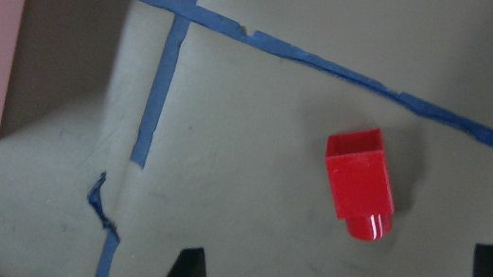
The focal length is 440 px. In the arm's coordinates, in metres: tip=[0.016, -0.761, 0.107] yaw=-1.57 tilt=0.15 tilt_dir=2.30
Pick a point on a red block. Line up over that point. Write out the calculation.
Red block: at (356, 164)
Where the gripper would land: (342, 180)
Gap right in the image: about 0.007 m
Gap up in the image: about 0.009 m
Image right, in the arm's axes = (cos(yaw), sin(yaw)) = (cos(-1.57), sin(-1.57)) = (0.001, -1.000)
Image up, in the arm's axes = (-sin(yaw), cos(yaw)) = (1.000, 0.001)
Move = gap right * image right + gap up * image up = 0.007 * (0.001, -1.000) + 0.009 * (1.000, 0.001) = (0.009, -0.007) m
Goal = tip + move = (0.016, -0.761) + (0.009, -0.007) = (0.025, -0.768) m
Distance to move = sqrt(0.009^2 + (-0.007)^2) = 0.011 m
Lined up to begin with (within 0.02 m)? 0.011 < 0.02, so yes
